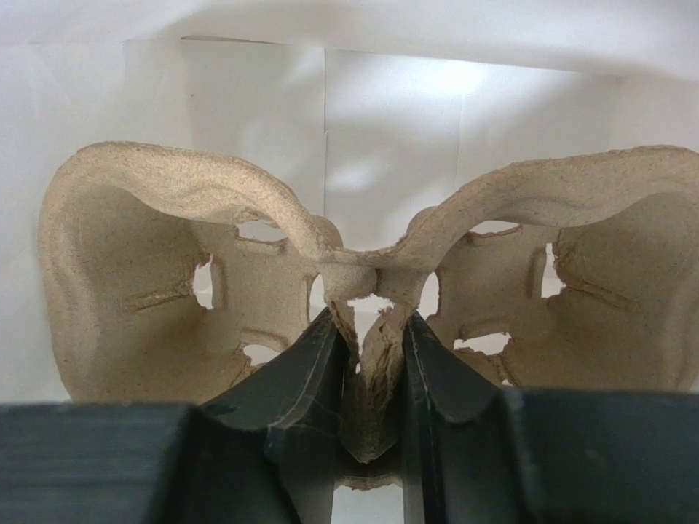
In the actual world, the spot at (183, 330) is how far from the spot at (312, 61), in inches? 5.5
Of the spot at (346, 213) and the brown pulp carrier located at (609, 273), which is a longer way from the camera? spot at (346, 213)
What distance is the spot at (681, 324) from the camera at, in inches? 5.1
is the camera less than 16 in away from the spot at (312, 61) yes
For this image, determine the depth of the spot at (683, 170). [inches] 4.2
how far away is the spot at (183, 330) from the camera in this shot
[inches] 6.6
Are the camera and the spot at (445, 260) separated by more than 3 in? yes
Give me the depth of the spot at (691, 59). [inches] 7.9
